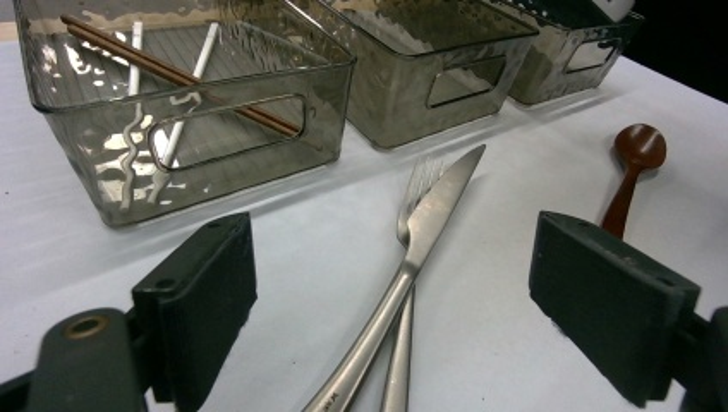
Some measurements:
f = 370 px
what is the distance from camera to the surface at 679,177 minus the distance to the surface at 188,143
[centimetres]
My estimate is 6.9 cm.
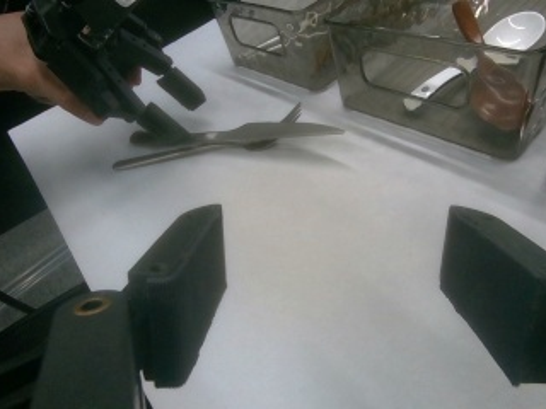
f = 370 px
what is the distance from camera to the surface at 241,40 minus the distance to the surface at 383,329
[centimetres]
My estimate is 21.1 cm.
